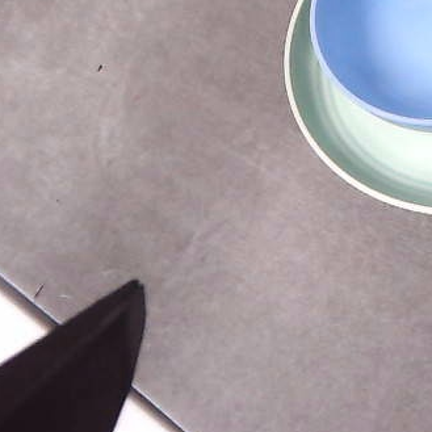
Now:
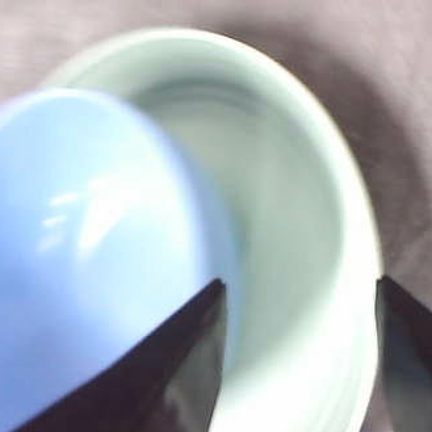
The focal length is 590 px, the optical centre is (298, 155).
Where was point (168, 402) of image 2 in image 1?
on the gripper
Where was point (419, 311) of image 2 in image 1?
on the gripper
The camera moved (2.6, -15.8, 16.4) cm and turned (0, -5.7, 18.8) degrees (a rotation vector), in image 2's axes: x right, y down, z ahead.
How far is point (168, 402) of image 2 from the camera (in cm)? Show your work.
In image 1: it moves with the camera, so can't triangulate
Estimated depth ≈ 8.4 cm
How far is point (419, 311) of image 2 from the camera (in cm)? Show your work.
In image 1: it moves with the camera, so can't triangulate
Estimated depth ≈ 10.4 cm
